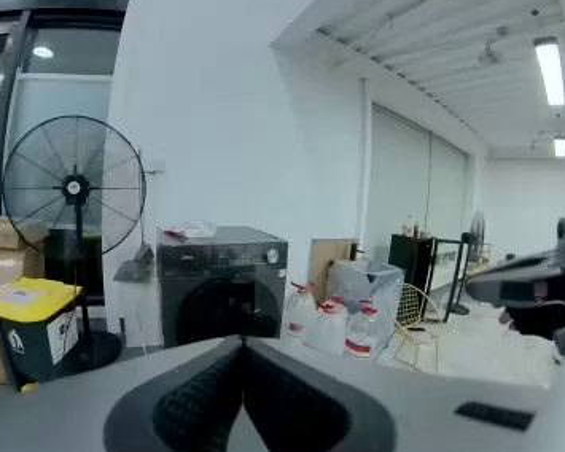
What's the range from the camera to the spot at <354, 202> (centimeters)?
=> About 251.4 cm.
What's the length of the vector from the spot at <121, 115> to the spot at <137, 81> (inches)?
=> About 10.7 in.
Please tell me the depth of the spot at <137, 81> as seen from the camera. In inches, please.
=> About 51.5 in.
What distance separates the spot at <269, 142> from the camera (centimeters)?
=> About 190.7 cm.
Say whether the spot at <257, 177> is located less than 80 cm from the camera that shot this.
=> No.
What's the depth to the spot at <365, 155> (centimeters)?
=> About 248.9 cm.
